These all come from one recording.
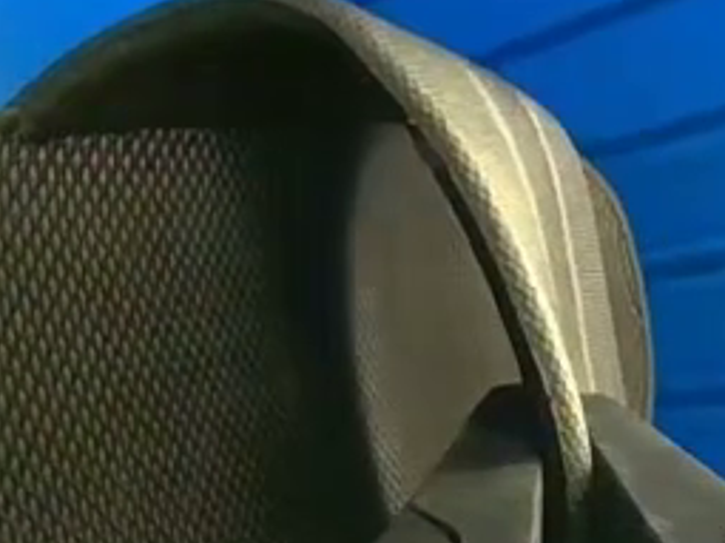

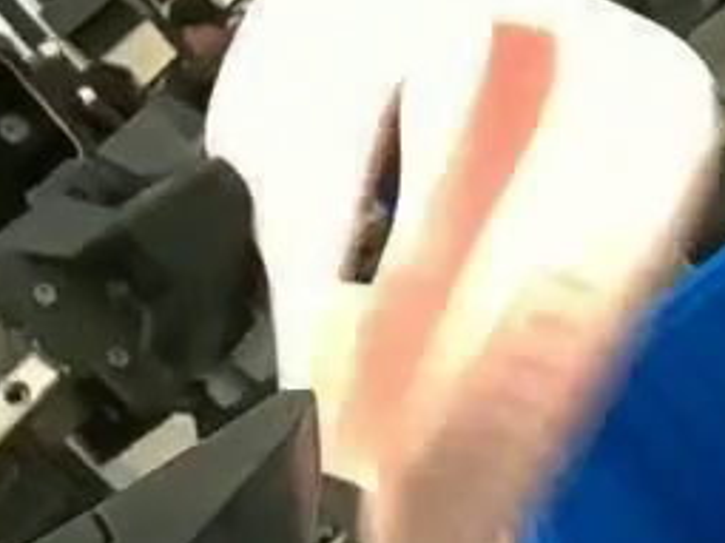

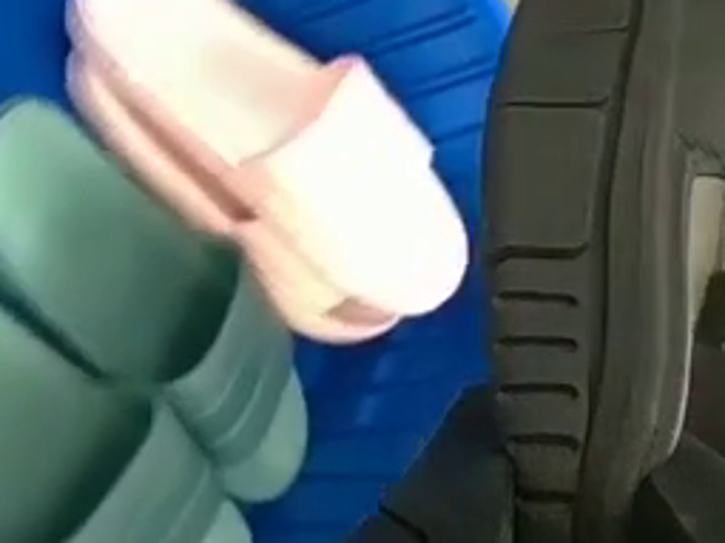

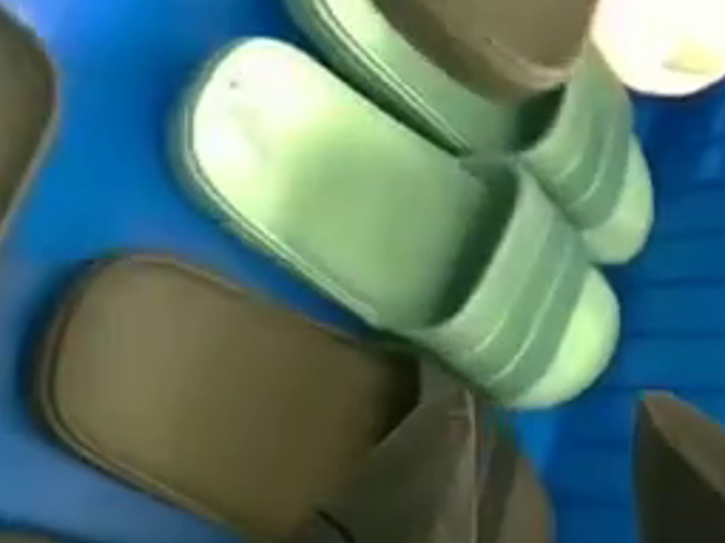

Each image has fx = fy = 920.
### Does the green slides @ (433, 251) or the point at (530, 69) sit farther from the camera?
the green slides @ (433, 251)

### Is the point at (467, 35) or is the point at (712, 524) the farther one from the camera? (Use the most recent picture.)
the point at (467, 35)

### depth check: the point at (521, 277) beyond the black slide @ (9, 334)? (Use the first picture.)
no

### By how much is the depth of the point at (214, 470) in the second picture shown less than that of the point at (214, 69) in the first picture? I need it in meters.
0.045 metres

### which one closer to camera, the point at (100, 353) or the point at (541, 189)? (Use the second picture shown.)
the point at (541, 189)

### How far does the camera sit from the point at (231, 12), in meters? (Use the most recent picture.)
roughly 0.395 metres

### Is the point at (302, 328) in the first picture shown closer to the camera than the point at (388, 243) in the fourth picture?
yes

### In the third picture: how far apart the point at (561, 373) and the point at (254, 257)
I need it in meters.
roughly 0.421 metres

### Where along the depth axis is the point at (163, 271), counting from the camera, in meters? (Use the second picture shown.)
roughly 0.233 metres

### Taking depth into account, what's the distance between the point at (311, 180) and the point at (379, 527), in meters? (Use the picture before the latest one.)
roughly 0.396 metres

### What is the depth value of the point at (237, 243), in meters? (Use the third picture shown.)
roughly 0.498 metres

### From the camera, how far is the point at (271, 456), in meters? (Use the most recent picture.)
roughly 0.360 metres

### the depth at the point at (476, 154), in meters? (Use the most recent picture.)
roughly 0.424 metres

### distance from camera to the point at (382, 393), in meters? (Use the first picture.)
roughly 0.164 metres

